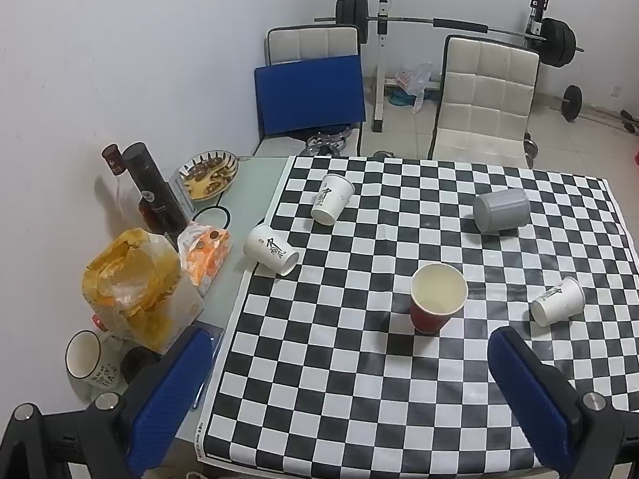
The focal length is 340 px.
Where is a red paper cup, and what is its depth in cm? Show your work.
Location: (436, 298)
Opposite edges: (410, 298), (466, 300)
Span in the image = sqrt((466 - 410)^2 + (300 - 298)^2) = 56 px
Physical span ≈ 8.5 cm
Distance = focal length * physical span / span in the image = 340 * 8.5 / 56 = 51.6 cm
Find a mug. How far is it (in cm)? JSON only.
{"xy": [89, 358], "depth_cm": 46.4}
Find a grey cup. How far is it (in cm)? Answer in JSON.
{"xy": [500, 210], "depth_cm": 63.7}
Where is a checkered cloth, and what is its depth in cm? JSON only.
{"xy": [346, 386], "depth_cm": 51.2}
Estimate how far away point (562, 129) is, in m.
2.184
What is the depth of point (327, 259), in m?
0.669
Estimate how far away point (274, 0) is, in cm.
131.7
